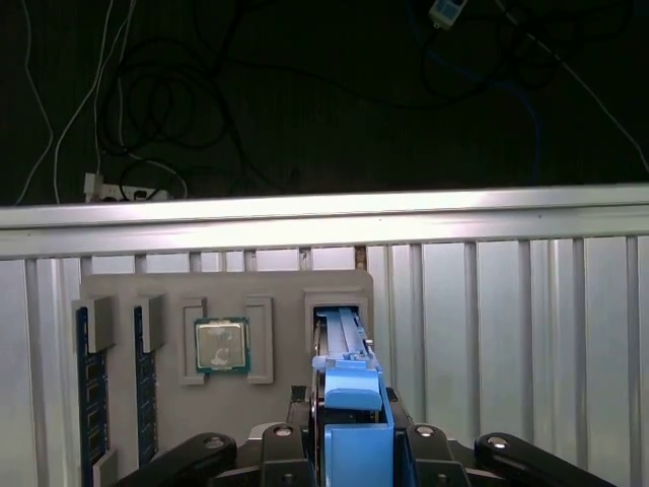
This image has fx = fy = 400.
will need to grip the processor chip, how wide is it
Tell me briefly.
Just about 1.3 inches.
